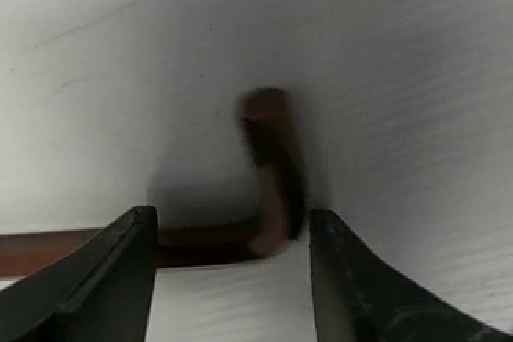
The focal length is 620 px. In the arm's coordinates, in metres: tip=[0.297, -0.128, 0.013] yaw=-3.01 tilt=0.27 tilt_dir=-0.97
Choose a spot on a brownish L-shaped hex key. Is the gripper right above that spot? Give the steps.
Brownish L-shaped hex key: pixel (256, 237)
Where the gripper would land: (232, 215)
Gap right in the image ≈ 0.006 m
Gap up in the image ≈ -0.005 m
Image right, in the arm's axes = (cos(yaw), sin(yaw)) = (cos(-3.01), sin(-3.01)) = (-0.991, -0.131)
Image up, in the arm's axes = (-sin(yaw), cos(yaw)) = (0.131, -0.991)
Move = gap right · image right + gap up · image up = 0.006 · (-0.991, -0.131) + (-0.005) · (0.131, -0.991) = (-0.007, 0.004) m
Goal = tip + move = (0.297, -0.128) + (-0.007, 0.004) = (0.290, -0.124) m
Length of the move = √((-0.007)² + 0.004²) = 0.008 m
Lined up (within 0.02 m)? 0.008 < 0.02, so yes
